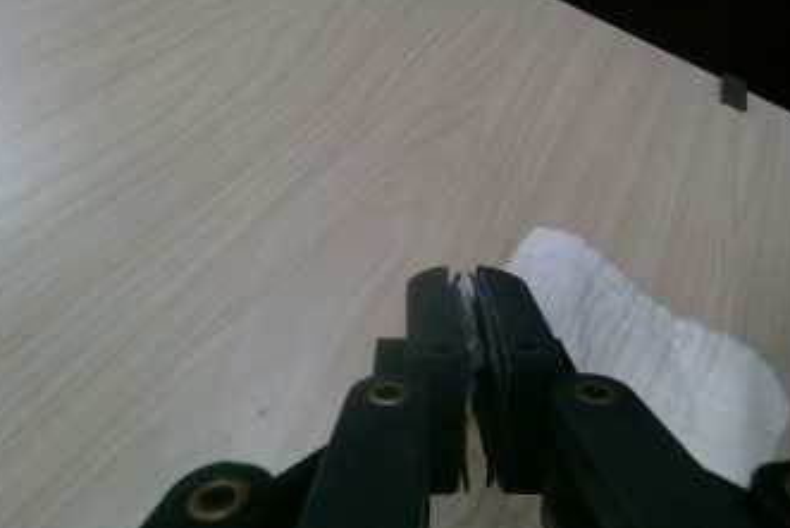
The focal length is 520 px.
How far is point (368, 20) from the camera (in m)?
0.354
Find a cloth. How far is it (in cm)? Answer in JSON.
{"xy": [695, 373], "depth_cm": 23.9}
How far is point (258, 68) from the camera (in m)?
0.299
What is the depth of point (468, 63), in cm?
35.0
